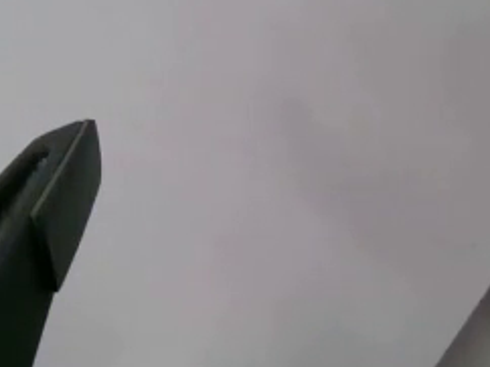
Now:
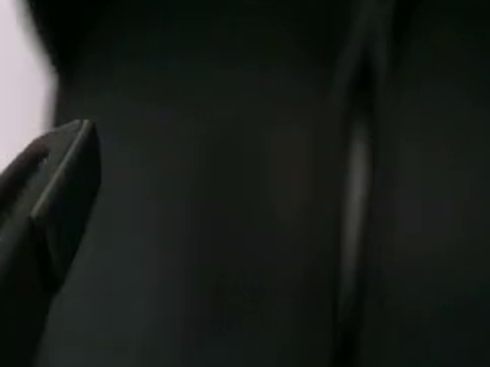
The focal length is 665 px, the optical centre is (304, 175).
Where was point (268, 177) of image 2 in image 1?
out of view
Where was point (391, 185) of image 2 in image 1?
out of view
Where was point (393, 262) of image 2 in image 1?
out of view
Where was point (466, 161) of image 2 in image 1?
out of view
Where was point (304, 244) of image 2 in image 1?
out of view
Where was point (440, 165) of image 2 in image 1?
out of view
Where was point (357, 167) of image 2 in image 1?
out of view
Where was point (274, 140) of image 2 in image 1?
out of view
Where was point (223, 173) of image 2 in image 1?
out of view
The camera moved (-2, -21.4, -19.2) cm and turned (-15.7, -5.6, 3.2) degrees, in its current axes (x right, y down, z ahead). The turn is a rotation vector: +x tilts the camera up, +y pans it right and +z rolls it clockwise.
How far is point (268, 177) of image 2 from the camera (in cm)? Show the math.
Match in image 1: out of view, so can't triangulate
Depth by eye ≈ 22.0 cm
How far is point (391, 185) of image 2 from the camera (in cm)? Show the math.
Match in image 1: out of view, so can't triangulate
Depth by eye ≈ 21.7 cm
